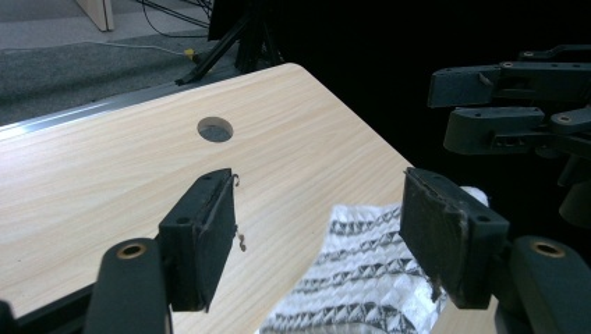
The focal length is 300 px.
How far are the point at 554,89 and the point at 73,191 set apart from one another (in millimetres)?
409

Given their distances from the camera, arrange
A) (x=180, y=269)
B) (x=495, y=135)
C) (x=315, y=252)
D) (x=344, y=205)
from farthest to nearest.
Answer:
(x=344, y=205) > (x=315, y=252) > (x=495, y=135) > (x=180, y=269)

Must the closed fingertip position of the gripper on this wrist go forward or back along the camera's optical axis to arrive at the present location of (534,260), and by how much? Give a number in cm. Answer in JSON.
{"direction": "back", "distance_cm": 5.8}

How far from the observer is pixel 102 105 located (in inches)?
44.18

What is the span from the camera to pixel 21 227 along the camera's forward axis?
27.2cm

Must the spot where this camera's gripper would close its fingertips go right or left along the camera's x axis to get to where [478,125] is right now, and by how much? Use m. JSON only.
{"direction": "right", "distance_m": 0.082}

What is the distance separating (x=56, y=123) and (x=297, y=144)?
3.254 feet

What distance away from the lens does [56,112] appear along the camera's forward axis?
102.5cm

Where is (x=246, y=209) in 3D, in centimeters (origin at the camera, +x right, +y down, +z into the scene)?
(-5.9, 5.0, 36.0)

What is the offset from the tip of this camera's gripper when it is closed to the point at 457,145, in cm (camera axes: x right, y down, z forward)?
(7.6, -1.9, 4.6)

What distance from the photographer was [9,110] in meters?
1.00

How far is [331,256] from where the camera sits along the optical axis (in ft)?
1.15

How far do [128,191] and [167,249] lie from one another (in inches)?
11.76

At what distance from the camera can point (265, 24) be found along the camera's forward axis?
1331mm

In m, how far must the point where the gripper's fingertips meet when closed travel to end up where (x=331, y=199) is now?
0.30

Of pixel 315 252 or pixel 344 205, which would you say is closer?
pixel 315 252

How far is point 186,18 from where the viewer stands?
164.7 cm

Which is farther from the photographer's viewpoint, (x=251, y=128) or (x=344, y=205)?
(x=251, y=128)

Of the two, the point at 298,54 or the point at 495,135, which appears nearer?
the point at 495,135

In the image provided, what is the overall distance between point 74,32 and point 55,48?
138mm

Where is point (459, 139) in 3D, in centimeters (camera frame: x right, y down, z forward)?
(8.6, -1.4, 15.8)

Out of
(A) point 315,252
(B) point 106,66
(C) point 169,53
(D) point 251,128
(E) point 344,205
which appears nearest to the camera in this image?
(A) point 315,252

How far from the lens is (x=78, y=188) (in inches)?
12.18

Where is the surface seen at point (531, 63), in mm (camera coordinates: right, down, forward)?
(148, -65, 188)

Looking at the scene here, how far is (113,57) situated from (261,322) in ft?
4.62

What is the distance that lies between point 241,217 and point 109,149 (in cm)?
17.2

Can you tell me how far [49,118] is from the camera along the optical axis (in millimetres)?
1006
